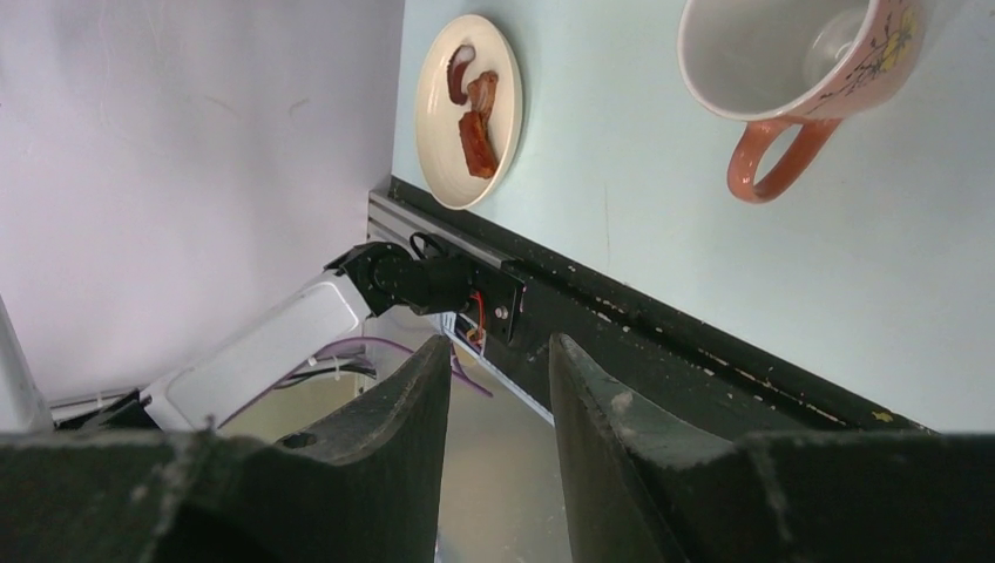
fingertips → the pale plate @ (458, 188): 44.5 centimeters
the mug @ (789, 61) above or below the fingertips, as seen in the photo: above
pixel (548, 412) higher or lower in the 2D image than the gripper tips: lower
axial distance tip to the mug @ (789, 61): 19.1 centimeters
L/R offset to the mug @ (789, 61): right by 16.0 centimeters
